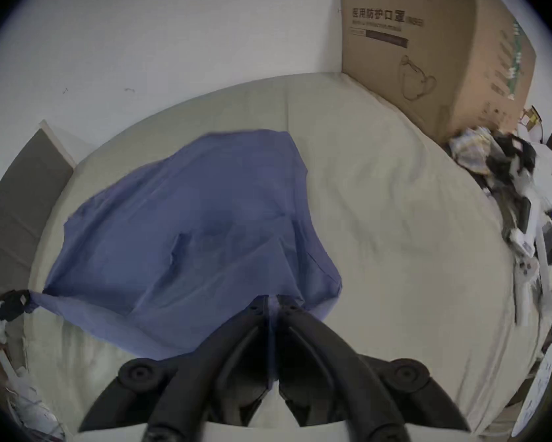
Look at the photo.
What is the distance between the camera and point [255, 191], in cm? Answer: Close to 26.9 cm.
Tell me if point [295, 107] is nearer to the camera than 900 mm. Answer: yes
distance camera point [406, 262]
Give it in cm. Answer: Approximately 19.5 cm.
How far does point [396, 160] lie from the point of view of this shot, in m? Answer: Depth: 0.286 m.
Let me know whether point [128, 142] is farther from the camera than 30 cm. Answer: yes
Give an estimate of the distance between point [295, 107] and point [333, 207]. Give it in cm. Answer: Best guess: 32.5 cm.
